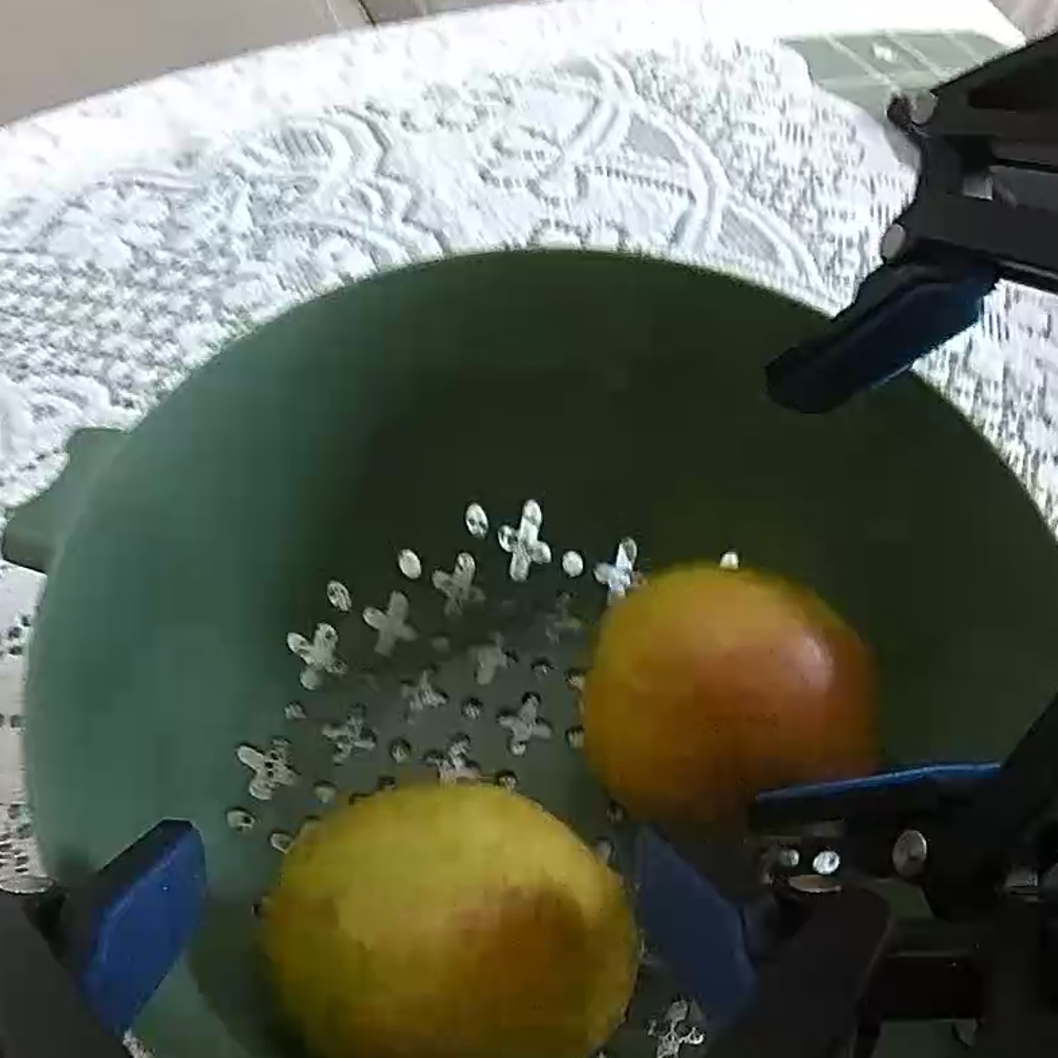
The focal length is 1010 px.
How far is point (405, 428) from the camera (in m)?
0.232
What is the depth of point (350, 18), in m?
0.498
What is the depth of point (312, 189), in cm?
36.3
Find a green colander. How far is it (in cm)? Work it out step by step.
Pixel: (342, 572)
Edges: (330, 295), (618, 829)
Apparent size = sqrt((618 - 330)**2 + (829 - 295)**2) = 607 px
Physical size ~ 13.7 cm
Distance = focal length * physical size / apparent size = 1010 * 13.7 / 607 = 22.8 cm
